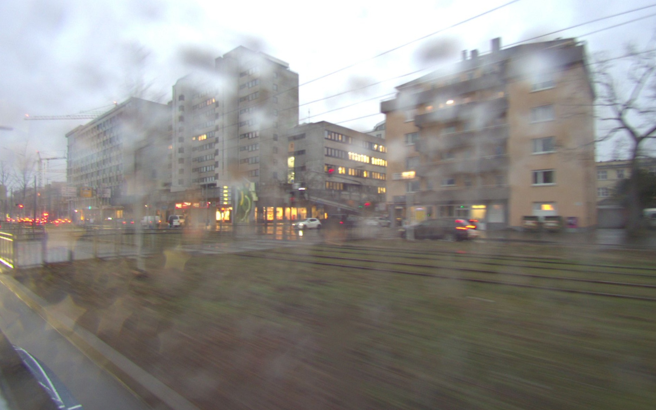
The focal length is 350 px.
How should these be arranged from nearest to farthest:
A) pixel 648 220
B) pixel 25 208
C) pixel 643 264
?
1. pixel 643 264
2. pixel 25 208
3. pixel 648 220

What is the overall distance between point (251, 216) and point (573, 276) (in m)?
50.1

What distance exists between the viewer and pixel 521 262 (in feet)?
35.8

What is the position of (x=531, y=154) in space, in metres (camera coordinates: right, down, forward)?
(18.17, -4.37, 31.51)

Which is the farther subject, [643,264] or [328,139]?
[328,139]

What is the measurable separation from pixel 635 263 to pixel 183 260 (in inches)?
558

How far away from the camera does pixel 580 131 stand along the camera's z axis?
95.9 feet

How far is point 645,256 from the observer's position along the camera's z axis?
12236 millimetres

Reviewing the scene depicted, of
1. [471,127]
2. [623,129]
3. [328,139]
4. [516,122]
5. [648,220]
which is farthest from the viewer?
[328,139]

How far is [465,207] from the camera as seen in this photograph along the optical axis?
122 feet

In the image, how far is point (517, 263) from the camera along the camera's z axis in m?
10.7

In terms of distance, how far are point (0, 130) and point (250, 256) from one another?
999 centimetres

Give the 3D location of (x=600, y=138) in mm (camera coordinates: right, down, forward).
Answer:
(19232, -4542, 24915)

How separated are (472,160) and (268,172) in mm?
48695

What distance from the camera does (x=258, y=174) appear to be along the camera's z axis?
7829 cm

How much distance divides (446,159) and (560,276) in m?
31.3

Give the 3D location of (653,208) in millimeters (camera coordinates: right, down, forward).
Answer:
(31005, 365, 33804)

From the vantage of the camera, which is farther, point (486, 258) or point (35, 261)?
point (486, 258)

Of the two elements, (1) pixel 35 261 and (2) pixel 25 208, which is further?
(2) pixel 25 208

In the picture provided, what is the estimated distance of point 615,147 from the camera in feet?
91.1

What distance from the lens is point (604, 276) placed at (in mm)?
8289

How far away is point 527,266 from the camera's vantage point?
9963mm

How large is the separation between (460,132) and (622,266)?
96.4ft
